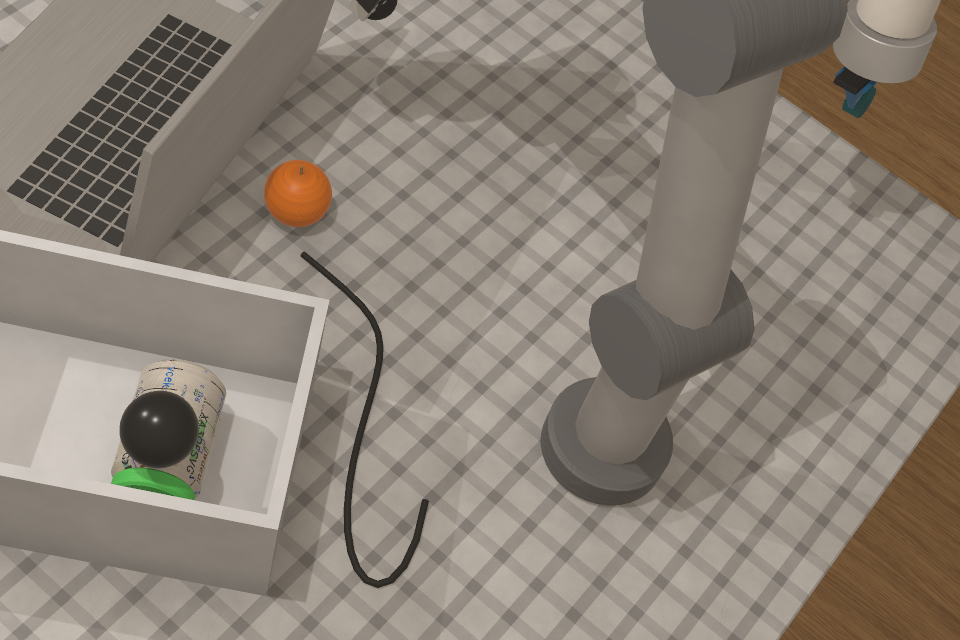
[request] The laptop at x=119, y=98 to the ball at x=159, y=429, how far?
[reply] I get 428 mm.
[request] How far apart are the surface at x=191, y=210 and the surface at x=932, y=6 in real space, point to point?
[reply] Close to 660 mm.
[request] am i right that the surface at x=637, y=230 is further from camera than the ball at x=159, y=429
[reply] yes
[request] Estimate depth: the surface at x=932, y=6.
[reply] The camera is 1154 mm from the surface at x=932, y=6.
[request] Estimate the real-world distance between the surface at x=66, y=492 and the surface at x=572, y=154.
[reply] Straight line: 632 mm.
[request] Give the depth of the laptop at x=119, y=98 relative to the camera.
[reply] Around 1297 mm.
[request] Depth reading at the surface at x=79, y=475?
[reply] Looks like 1095 mm.
